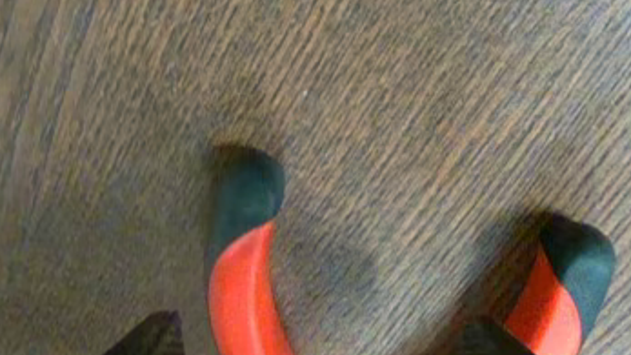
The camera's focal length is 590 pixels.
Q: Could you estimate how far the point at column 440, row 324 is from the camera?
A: 123 millimetres
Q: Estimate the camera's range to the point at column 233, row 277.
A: 107 millimetres
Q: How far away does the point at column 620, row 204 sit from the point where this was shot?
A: 107 millimetres
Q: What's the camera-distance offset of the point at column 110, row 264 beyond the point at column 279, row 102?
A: 21 millimetres
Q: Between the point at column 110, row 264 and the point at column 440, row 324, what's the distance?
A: 69 millimetres
